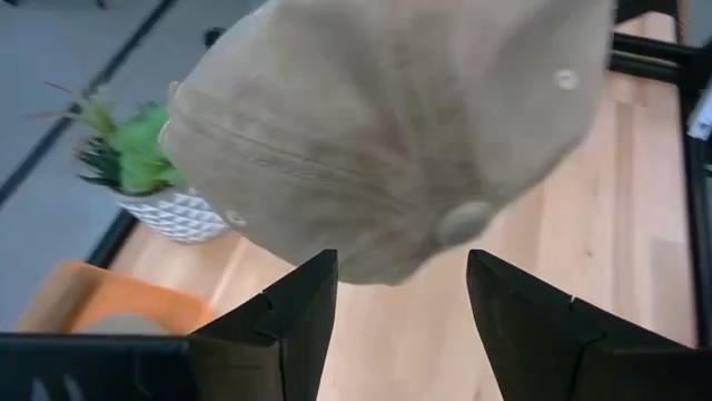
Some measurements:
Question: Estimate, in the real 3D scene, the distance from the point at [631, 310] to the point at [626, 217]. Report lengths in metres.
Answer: around 0.130m

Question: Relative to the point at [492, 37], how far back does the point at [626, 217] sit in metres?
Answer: around 0.401m

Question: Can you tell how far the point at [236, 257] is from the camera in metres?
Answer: around 0.472m

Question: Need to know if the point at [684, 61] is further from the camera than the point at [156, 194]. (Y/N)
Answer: Y

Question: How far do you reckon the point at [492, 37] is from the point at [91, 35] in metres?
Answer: around 2.542m

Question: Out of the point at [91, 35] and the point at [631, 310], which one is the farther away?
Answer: the point at [91, 35]

